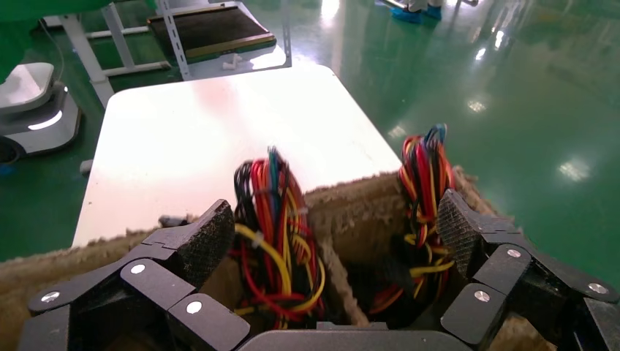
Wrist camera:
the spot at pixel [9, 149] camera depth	1.47 m
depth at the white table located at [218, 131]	0.71 m
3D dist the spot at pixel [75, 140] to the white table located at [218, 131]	1.44 m
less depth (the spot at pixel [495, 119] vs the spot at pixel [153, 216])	The spot at pixel [153, 216]
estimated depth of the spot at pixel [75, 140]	1.68 m
